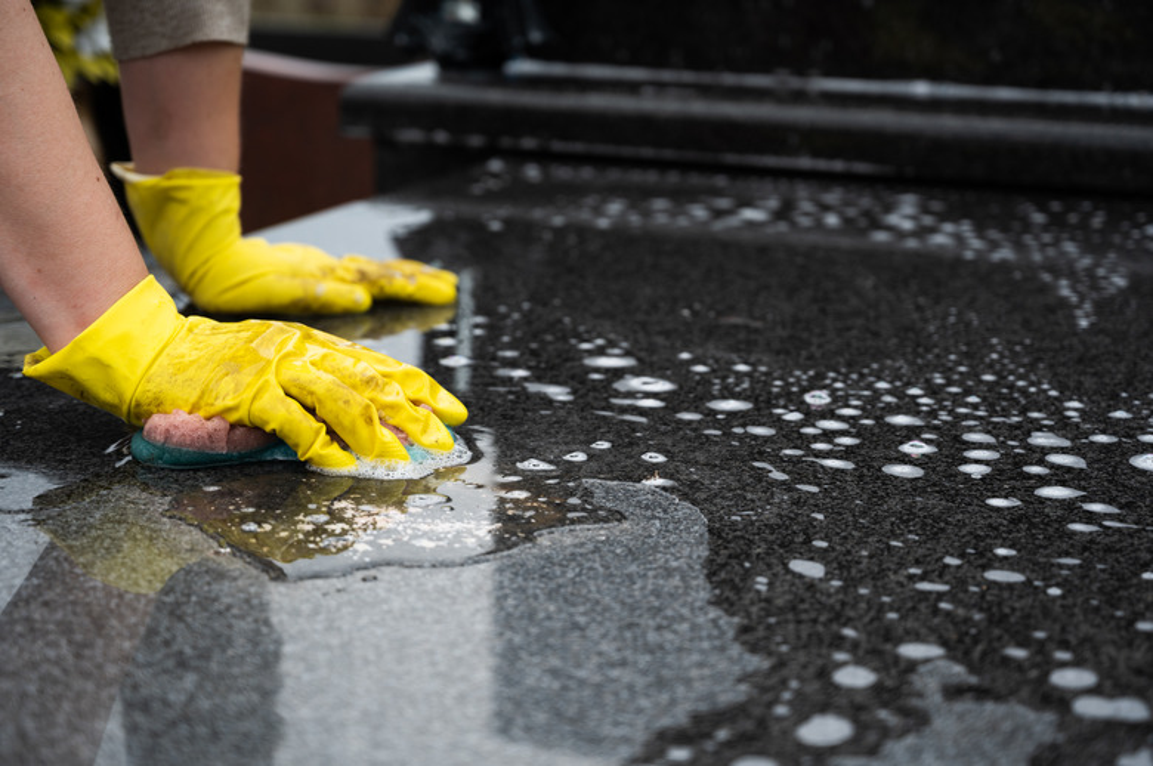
| the cleaning sponge @ (x=259, y=445) z-depth | 0.981 metres. |
| the yellow rubber glove @ (x=250, y=379) z-depth | 0.975 metres. |
| the glove cuff @ (x=111, y=351) z-depth | 0.979 metres. |
| the cleaning sponge @ (x=259, y=445) estimated length | 0.180 metres. |
